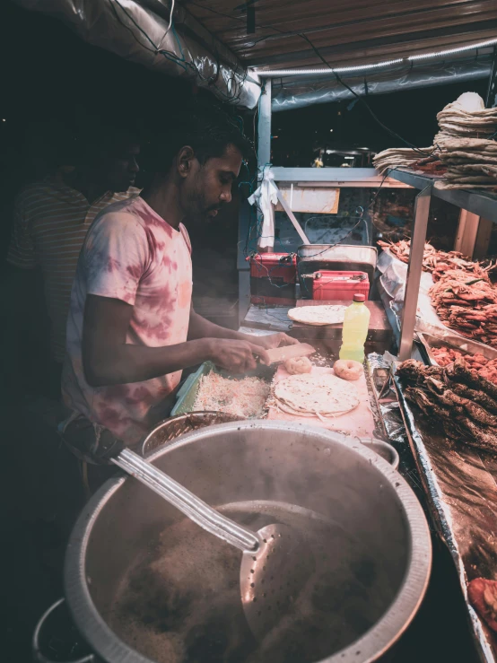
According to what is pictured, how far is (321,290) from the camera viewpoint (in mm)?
3949

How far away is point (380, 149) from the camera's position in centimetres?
713

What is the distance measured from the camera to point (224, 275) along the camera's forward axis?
8320mm

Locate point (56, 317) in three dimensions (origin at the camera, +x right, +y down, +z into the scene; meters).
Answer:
(-1.64, -0.12, 3.21)

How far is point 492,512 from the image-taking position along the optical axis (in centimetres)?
147

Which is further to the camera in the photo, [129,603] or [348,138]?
[348,138]

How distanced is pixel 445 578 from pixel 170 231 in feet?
6.09

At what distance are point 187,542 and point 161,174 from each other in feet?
5.57

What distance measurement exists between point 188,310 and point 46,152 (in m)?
2.52

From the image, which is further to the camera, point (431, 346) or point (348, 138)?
point (348, 138)

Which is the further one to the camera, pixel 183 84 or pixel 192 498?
pixel 183 84

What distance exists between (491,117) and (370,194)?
4284mm

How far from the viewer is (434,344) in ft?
9.86

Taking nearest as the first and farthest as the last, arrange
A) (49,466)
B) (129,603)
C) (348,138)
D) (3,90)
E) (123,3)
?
(129,603) → (123,3) → (3,90) → (49,466) → (348,138)

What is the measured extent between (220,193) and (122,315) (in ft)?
2.66

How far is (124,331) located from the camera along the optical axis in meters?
1.74

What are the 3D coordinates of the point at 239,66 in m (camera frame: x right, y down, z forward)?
(-0.11, -3.21, 4.55)

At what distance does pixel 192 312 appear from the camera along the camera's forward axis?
261 centimetres

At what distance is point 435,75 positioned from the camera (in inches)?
197

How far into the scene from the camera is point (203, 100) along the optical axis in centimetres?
195

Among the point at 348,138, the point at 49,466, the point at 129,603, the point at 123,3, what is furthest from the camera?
the point at 348,138

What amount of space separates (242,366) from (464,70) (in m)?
5.38

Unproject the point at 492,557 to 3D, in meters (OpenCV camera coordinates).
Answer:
(0.87, 0.80, 1.33)
